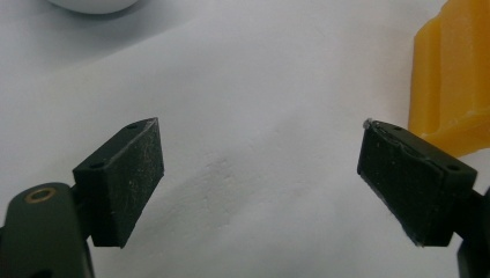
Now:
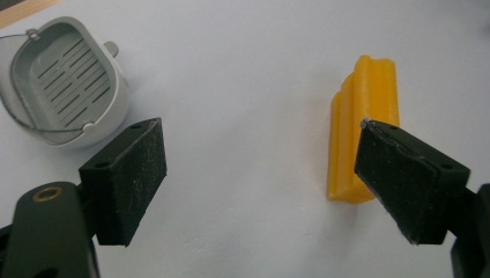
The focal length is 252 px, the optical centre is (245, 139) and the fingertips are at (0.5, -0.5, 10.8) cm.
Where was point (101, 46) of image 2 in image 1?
out of view
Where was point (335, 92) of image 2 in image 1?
[420, 27]
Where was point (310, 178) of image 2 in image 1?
[385, 116]
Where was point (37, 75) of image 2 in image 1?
out of view
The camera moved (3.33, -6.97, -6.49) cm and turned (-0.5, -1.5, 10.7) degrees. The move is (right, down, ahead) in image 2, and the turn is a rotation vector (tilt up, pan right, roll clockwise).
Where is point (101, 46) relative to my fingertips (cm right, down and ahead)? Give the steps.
In image 1: out of view, so can't triangulate
Depth by eye ~ 21.9 cm
Right of the camera ~ -12.7 cm
Down from the camera ~ -8.1 cm
From the fingertips = (right, down, depth) - fingertips = (-12.7, -8.1, 21.9) - (0.5, -0.5, 10.8) = (-13.2, -7.6, 11.1) cm
Between the fingers? no
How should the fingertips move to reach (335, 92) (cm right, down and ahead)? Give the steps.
In image 1: (420, 27)
Lens distortion: small
With the camera's turn undone = (420, 27) rotated by (0.5, 1.5, -10.7) degrees = (406, -10)
Disparity in y = -10 - 92 = -102 px
Pixels from centre = -10 - 139 = -149 px
Depth = (focal length * move down - pixels from centre * move ahead) / disparity = (252 * (-6.97) - (-149) * (-6.49)) / (-102) = (-1756.44 - 967.01) / (-102) = -2723.45 / (-102) = 26.7 cm
Right of the camera = (x - centre x) * depth / focal length = (335 - 245) * 26.7 / 252 = 9.5 cm
Down from the camera = (y - centre y) * depth / focal length = (92 - 139) * 26.7 / 252 = -5.0 cm
From the fingertips = (right, down, depth) - fingertips = (9.5, -5.0, 26.7) - (0.5, -0.5, 10.8) = (9.0, -4.5, 15.9) cm
Between the fingers? no
